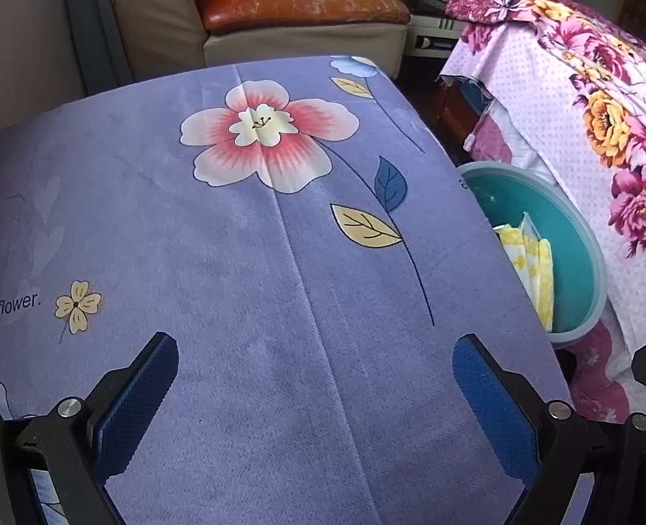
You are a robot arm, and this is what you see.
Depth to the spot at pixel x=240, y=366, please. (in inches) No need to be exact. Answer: It's roughly 7in from the lens.
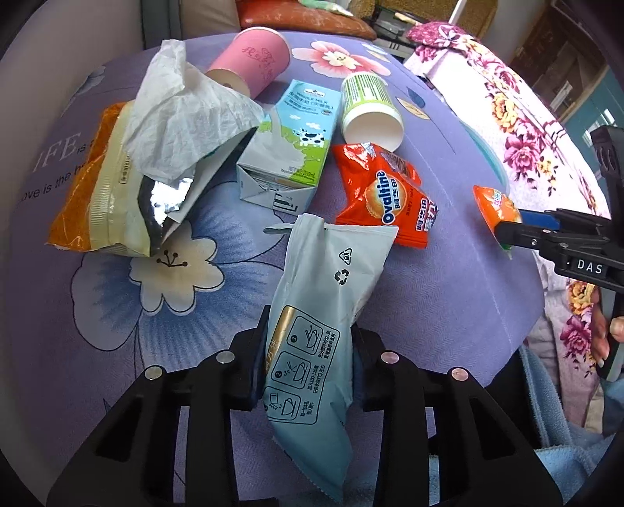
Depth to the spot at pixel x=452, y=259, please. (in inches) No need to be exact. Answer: It's roughly 7in from the lens.
